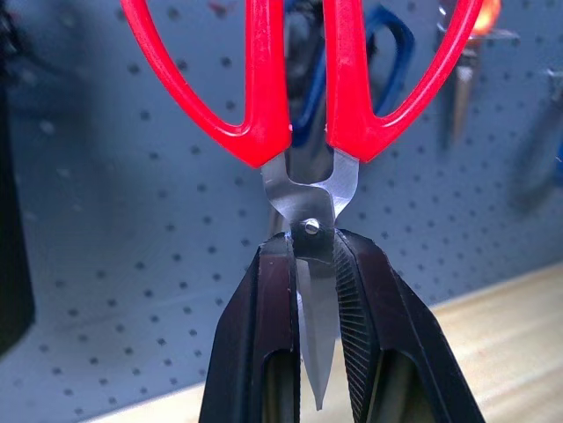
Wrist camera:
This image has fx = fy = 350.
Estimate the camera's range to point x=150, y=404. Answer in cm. Approx. 28.1cm
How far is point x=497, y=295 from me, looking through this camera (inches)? Approx. 15.0in
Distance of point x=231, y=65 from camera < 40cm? Yes
